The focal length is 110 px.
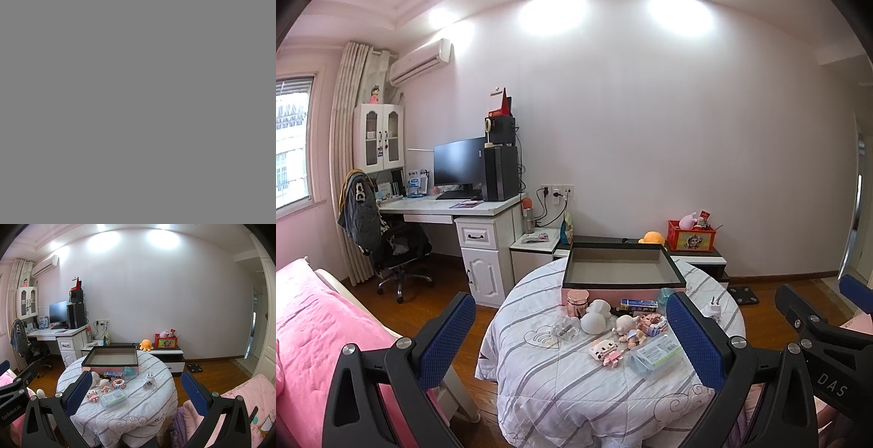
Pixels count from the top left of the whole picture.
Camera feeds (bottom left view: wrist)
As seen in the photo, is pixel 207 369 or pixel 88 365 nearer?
pixel 88 365

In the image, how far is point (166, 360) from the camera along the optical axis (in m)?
1.437

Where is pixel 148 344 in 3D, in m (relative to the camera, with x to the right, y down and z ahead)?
(0.167, 0.031, 1.462)

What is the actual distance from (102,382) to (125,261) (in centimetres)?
174.9

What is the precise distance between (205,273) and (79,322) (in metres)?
2.343

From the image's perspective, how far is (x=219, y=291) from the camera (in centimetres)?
140.4

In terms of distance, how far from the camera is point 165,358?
1449 millimetres

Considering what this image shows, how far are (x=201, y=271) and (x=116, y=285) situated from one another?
1.540m

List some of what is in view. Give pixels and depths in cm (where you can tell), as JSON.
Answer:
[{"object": "blue carton", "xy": [113, 374], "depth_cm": 43.9}, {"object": "open box", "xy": [110, 357], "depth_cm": 65.2}, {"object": "clear flat case", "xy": [113, 398]}, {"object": "white plug adapter", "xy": [150, 381], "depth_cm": 40.4}, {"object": "small doll", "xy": [104, 383], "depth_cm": 39.0}]

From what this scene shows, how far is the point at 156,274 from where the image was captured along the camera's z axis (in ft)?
4.617

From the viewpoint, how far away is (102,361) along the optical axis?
0.593 m

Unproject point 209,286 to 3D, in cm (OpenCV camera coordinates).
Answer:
(135.6, -101.9, 140.6)

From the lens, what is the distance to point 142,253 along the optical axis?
1290 mm

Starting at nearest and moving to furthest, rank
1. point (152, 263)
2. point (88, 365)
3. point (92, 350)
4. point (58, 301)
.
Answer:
point (88, 365), point (92, 350), point (152, 263), point (58, 301)

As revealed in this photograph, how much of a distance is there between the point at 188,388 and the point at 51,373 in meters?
2.124

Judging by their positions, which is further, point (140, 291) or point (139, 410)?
point (140, 291)

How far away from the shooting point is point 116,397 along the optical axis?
316mm

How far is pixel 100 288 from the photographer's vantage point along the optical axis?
4.894 feet
